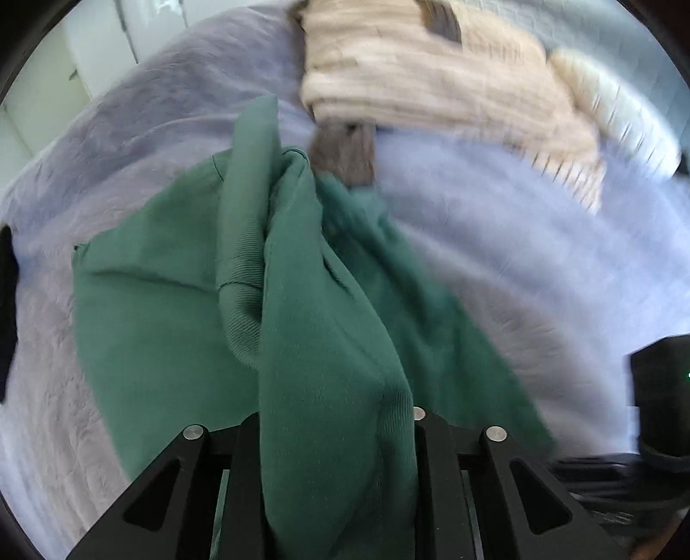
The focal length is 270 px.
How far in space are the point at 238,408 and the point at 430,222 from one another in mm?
210

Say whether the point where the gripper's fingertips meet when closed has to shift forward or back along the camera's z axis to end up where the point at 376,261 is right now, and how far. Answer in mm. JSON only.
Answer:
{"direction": "forward", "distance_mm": 63}

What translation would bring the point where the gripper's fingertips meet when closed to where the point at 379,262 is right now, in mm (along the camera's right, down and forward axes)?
(26, -57, 63)

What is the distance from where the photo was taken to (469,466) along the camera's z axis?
0.207 feet

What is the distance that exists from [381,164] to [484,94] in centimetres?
19.7

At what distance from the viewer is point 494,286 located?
0.659 ft

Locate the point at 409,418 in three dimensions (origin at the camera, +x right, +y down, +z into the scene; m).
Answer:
(0.019, 0.037, 0.071)

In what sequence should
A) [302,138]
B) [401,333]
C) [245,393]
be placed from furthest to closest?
[302,138]
[401,333]
[245,393]

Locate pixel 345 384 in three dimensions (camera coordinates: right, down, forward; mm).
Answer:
(0, 27, 76)

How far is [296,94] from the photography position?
32.7 centimetres

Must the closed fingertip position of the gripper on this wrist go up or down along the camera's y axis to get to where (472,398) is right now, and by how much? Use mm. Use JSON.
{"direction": "down", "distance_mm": 37}

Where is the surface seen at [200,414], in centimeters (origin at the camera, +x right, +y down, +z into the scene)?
(-7.9, 6.7, 12.0)

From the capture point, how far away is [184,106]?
11.47 inches

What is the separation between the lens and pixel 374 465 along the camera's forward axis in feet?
0.213

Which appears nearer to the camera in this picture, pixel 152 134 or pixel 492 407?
pixel 492 407

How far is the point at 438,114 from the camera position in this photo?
26.9 cm

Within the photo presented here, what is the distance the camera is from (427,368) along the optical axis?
159 mm

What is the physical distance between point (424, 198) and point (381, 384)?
21.2cm

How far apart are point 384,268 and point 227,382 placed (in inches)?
5.14

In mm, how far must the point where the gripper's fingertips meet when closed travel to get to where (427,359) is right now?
62

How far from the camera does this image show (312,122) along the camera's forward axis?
29.1 cm

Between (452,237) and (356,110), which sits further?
(356,110)

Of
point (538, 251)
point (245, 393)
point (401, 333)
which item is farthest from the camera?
point (538, 251)

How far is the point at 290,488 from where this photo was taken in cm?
5.2

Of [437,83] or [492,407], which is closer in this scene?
[492,407]

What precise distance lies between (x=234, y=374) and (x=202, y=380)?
20 mm

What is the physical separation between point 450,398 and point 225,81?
516mm
